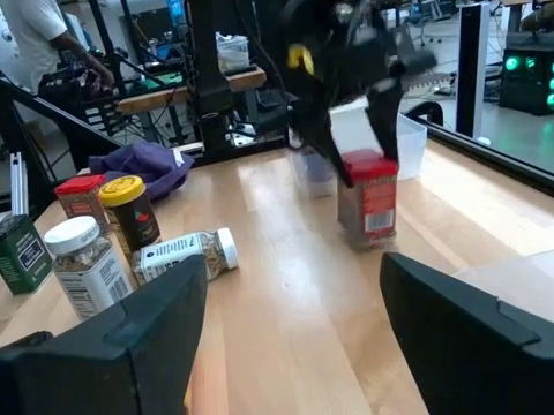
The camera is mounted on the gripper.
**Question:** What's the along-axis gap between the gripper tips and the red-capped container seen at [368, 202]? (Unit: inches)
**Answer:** Around 10.1 in

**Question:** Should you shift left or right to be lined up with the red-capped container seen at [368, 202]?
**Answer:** Right

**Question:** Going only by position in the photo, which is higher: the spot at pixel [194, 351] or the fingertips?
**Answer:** The fingertips

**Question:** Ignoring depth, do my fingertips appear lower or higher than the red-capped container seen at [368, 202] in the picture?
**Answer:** Lower

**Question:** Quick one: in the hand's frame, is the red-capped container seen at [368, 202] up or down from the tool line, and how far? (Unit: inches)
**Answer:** 2.9 in down

